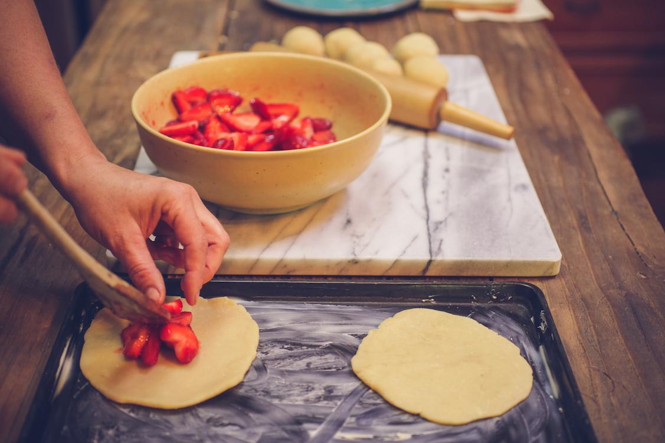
To grasp the wooden utensil at (421, 104), the gripper must open about two inches.
The wooden utensil at (421, 104) has a depth from the camera of forty-one inches.
From where the picture was taken, the baking tray is about twenty-nine inches away.
The longest side of the yellow ceramic bowl at (271, 166) is approximately nine inches.
A string stretched from the baking tray at (319, 370) to the ball of dough at (414, 46) would measure twenty-two inches.
